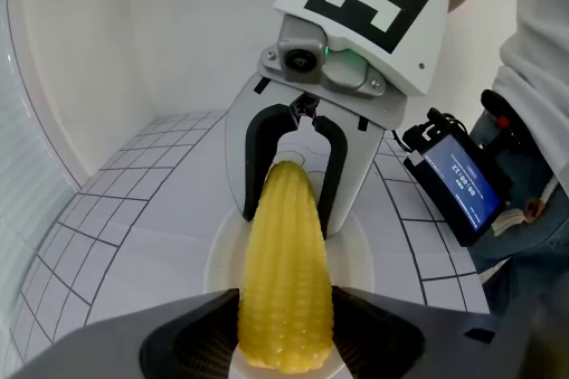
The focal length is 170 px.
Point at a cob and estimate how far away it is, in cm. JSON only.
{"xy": [285, 272], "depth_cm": 8.2}
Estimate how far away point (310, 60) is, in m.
0.073
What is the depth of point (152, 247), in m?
0.142
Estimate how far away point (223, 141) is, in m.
0.271
